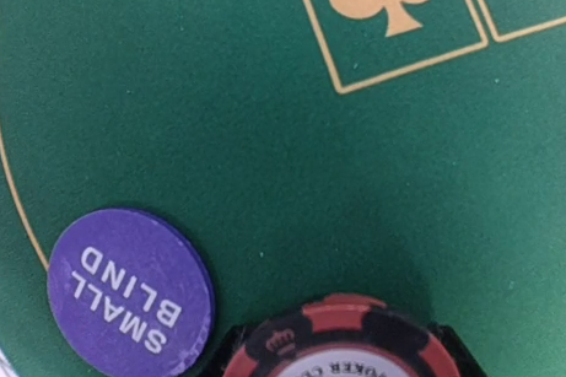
**If the image is split into two equal columns numbered 0 and 1 from the right, which holds the purple SMALL BLIND button near (129, 294), column 0 or column 1?**
column 1

**After turning this image a quarter turn clockwise, is the red-and-black striped poker chip near (343, 367) above or below the purple SMALL BLIND button near (129, 294)?**
below

